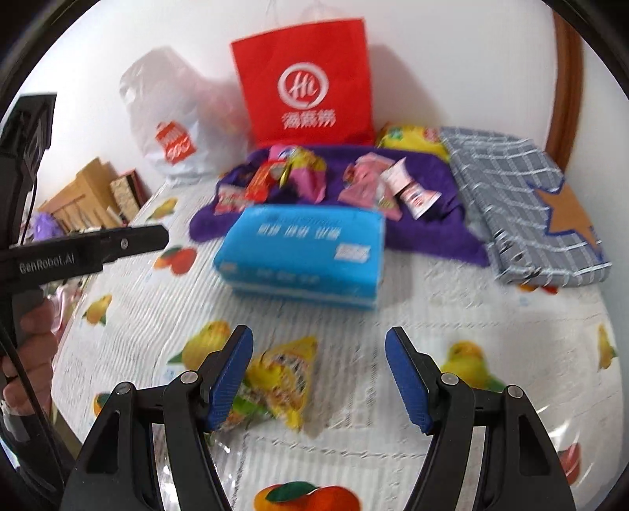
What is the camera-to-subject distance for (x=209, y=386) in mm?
69

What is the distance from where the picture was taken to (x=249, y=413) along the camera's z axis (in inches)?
6.73

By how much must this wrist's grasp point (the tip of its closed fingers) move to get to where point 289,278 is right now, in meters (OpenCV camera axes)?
(-0.026, -0.028, 0.076)

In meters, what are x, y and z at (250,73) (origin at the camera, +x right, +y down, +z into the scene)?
(-0.119, -0.337, 0.309)

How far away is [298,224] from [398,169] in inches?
7.30

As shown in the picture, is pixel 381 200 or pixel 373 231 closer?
pixel 373 231

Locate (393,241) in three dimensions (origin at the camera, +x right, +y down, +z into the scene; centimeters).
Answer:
(8.3, -2.9, 26.1)

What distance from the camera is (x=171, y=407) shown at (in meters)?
0.056

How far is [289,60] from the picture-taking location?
11.21 inches

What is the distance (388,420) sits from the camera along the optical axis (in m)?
0.156

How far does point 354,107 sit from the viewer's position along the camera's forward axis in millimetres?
335

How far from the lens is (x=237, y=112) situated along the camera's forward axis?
41.2 cm

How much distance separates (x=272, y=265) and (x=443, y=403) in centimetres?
16.8

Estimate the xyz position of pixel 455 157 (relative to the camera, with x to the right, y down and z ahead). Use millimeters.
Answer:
(207, -166, 297)

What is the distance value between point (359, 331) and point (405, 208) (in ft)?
0.573

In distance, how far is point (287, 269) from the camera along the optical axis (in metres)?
0.200

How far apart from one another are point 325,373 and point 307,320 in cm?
5.5

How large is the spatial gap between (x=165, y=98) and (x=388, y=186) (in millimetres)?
417

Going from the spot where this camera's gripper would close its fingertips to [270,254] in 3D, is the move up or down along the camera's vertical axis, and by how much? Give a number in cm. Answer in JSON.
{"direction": "up", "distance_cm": 4.8}

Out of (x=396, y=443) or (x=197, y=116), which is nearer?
(x=396, y=443)

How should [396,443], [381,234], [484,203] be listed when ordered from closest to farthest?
[396,443], [381,234], [484,203]

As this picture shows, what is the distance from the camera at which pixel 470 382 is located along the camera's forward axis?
0.536ft

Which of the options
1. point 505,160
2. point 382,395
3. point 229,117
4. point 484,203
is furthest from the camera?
point 229,117

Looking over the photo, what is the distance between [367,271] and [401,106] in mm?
430

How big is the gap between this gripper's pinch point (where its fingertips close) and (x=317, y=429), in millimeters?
95

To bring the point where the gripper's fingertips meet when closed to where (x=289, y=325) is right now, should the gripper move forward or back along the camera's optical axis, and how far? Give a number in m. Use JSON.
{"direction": "forward", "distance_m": 0.098}

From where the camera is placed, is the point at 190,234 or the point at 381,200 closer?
the point at 381,200
